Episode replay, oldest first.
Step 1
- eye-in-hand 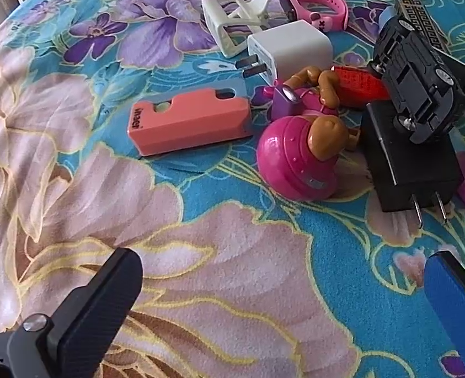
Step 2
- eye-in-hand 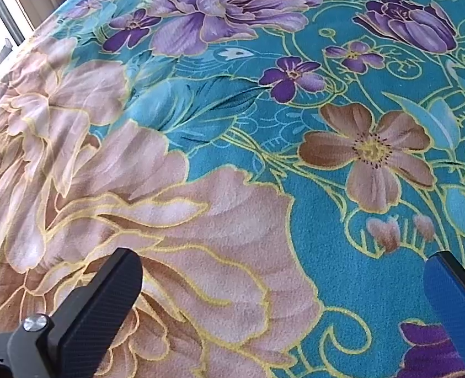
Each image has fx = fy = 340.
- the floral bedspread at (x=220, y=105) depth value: 22 centimetres
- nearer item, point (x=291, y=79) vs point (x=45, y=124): point (x=291, y=79)
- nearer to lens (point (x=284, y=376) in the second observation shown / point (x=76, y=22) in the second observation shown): point (x=284, y=376) in the second observation shown
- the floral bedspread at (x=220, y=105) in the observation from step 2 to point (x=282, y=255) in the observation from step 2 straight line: 11 centimetres
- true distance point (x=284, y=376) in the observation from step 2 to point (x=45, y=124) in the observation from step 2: 27 centimetres
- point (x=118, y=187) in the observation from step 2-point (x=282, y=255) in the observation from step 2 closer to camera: point (x=282, y=255) in the observation from step 2
